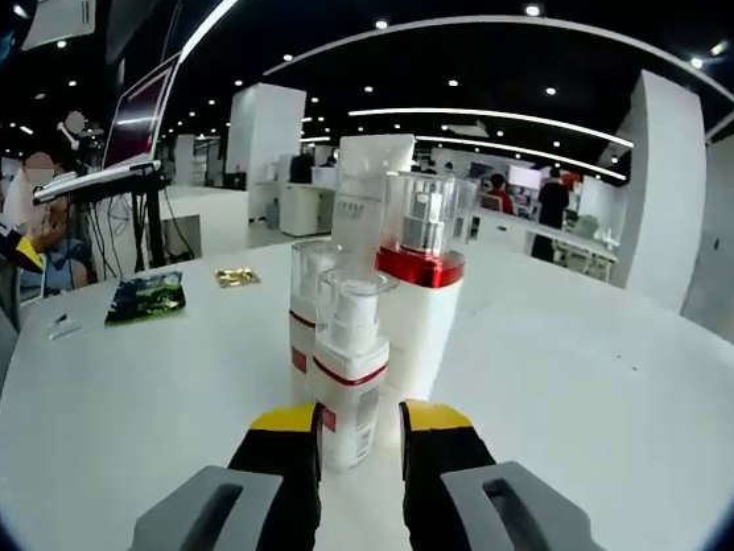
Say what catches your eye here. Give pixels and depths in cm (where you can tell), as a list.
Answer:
- red band (420,270)
- white counter (596,406)
- white tube (365,201): 14.9 cm

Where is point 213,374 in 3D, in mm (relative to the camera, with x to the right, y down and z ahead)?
(-136, 87, 210)

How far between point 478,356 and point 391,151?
24.0cm

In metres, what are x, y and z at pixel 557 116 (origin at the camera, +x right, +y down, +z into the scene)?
(3.227, -2.686, 3.330)

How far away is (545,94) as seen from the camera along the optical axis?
9.160ft

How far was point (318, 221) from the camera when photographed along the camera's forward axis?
385.1cm

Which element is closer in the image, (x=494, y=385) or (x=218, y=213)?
(x=494, y=385)

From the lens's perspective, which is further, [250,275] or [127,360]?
[250,275]

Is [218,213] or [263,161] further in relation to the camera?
[263,161]

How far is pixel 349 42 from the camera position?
2625 mm

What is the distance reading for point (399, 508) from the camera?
123 mm

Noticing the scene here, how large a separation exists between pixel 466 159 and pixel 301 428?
6030 mm

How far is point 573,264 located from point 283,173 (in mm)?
4215

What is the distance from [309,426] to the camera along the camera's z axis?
0.085 metres

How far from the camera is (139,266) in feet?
3.976

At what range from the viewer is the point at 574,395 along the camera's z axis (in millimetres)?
214

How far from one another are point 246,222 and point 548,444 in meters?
2.135

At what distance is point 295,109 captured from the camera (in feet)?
13.090
